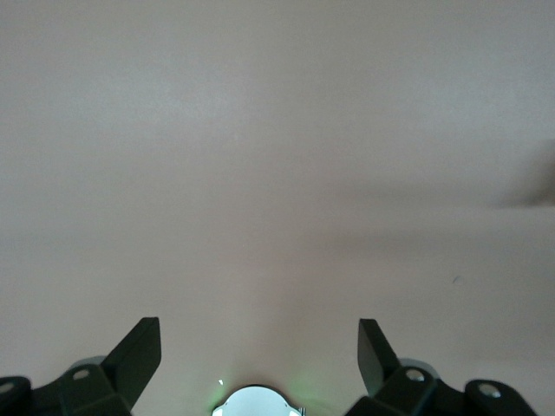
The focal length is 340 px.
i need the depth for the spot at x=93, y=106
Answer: about 581 mm
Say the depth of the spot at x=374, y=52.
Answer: about 557 mm
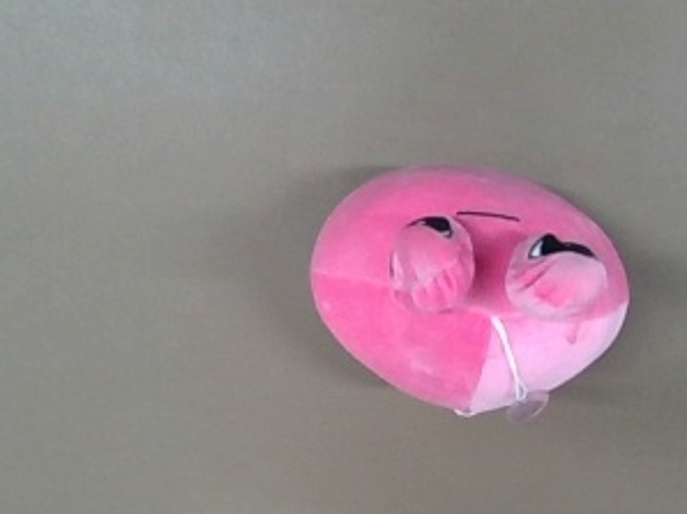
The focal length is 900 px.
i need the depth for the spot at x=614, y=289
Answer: about 490 mm
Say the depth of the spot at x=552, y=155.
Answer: about 598 mm
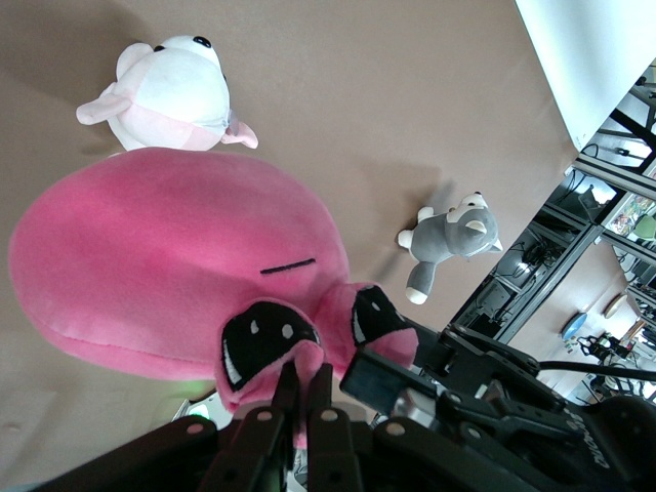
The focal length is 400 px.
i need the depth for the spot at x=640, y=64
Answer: about 1065 mm
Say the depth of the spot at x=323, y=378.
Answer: about 145 mm
